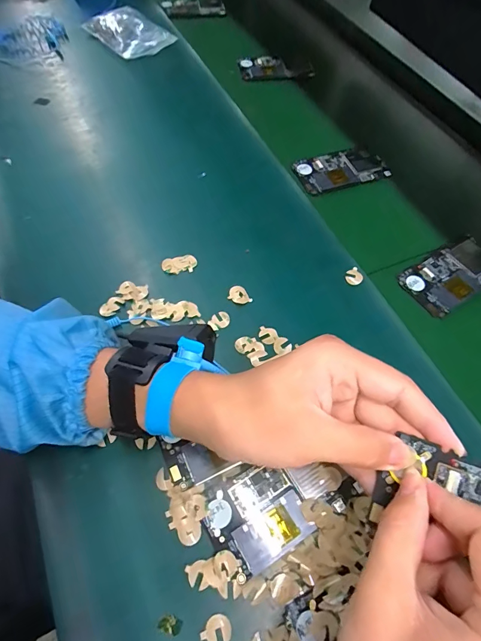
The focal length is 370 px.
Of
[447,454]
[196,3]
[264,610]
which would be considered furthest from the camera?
[196,3]

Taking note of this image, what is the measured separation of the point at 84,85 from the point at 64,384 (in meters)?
0.511

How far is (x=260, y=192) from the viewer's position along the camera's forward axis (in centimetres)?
45.7

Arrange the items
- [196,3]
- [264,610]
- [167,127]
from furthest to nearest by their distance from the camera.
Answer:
[196,3] > [167,127] > [264,610]

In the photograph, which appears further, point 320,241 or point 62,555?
point 320,241

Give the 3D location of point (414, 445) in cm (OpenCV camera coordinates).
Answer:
(10.1, 7.3, 21.3)

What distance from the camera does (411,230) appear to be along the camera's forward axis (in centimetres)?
55.2

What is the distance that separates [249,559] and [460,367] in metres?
0.278

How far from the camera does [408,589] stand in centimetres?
16.2

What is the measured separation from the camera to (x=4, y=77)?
1.848 ft

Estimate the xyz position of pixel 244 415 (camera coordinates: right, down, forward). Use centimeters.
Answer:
(0.3, 5.5, 21.0)

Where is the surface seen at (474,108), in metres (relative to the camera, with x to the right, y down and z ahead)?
(0.425, -0.386, 0.665)

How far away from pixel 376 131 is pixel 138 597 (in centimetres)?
86.9

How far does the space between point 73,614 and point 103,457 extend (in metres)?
0.104

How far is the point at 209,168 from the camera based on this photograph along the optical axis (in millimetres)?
480

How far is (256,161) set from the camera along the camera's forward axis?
1.567ft

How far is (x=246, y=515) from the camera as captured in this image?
0.277 m

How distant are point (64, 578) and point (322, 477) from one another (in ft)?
0.672

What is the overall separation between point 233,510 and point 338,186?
0.396 meters

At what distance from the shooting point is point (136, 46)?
1.942ft

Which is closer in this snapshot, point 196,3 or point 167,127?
point 167,127

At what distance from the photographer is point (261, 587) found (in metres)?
0.259

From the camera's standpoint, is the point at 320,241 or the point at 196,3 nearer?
the point at 320,241
